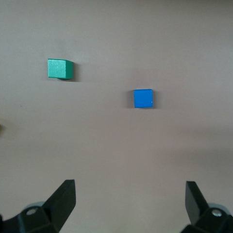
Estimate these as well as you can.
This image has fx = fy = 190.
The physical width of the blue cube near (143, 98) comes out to 5.2 centimeters.
